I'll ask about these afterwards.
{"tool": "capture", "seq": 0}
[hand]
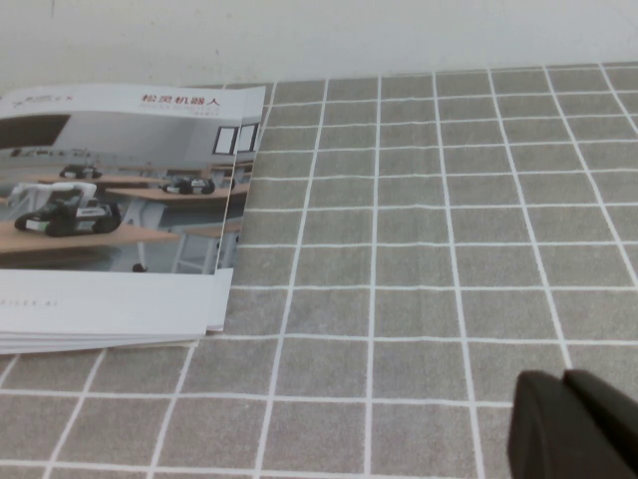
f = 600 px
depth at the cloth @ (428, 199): 416 mm
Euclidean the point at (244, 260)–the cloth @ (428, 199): 134 mm
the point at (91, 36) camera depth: 559 mm
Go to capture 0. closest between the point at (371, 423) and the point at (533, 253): The point at (371, 423)
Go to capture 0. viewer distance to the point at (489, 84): 533 mm
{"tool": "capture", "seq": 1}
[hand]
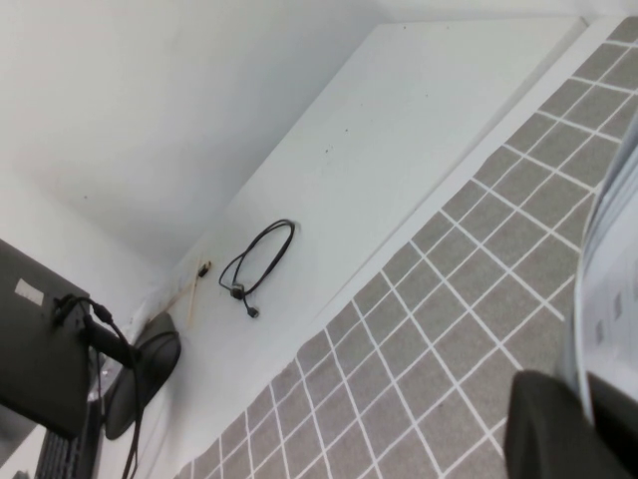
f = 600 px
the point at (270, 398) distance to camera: 584 mm
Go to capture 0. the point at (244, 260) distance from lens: 383 mm
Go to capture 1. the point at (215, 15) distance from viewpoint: 1227 mm
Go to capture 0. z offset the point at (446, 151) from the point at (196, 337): 128 mm
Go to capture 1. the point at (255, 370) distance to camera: 651 mm
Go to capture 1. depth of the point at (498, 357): 391 mm
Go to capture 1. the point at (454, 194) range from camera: 559 mm
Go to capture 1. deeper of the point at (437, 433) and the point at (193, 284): The point at (193, 284)
